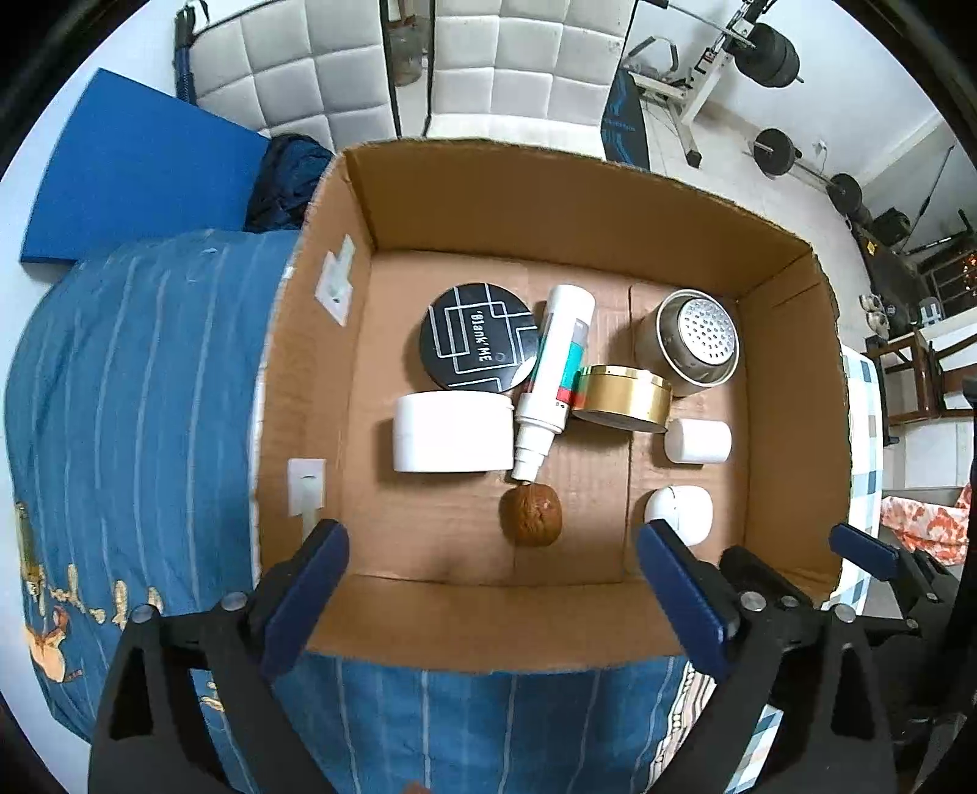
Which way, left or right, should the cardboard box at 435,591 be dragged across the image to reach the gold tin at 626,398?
right
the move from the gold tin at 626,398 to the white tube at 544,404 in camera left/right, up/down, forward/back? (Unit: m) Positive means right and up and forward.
[-0.046, -0.003, 0.015]
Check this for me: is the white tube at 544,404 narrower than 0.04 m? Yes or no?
yes
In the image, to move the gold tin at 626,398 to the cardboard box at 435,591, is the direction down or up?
down
